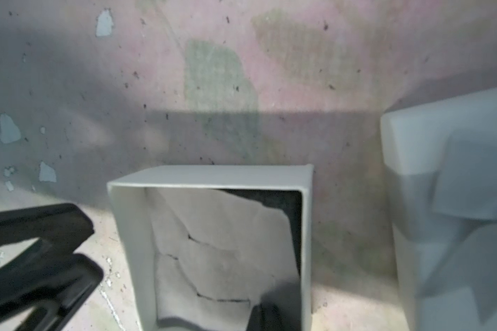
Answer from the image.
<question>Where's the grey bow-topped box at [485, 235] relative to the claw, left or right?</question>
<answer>right</answer>
